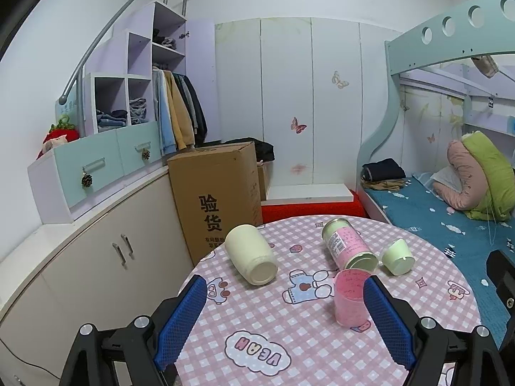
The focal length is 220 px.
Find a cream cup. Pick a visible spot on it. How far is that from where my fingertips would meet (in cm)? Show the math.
Where the fingertips would meet: at (284, 275), depth ≈ 13.1 cm
Cream cup: at (251, 254), depth ≈ 36.2 cm
Ahead = object depth − fingertip depth = 36.2 − 13.1 = 23.1 cm
Right of the fingertips ≈ -5.6 cm
Down from the fingertips ≈ 2.6 cm
Total distance = √(ahead² + right² + down²) = √(23.1² + (-5.6)² + 2.6²) = 23.9 cm
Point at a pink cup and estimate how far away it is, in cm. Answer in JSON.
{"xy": [351, 299], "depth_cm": 25.9}
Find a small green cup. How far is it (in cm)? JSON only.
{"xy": [398, 257], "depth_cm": 35.2}
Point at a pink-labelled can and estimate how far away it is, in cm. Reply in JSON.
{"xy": [347, 243], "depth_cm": 37.2}
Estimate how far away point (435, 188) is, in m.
1.42
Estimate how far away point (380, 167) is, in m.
1.53
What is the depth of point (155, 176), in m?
0.98
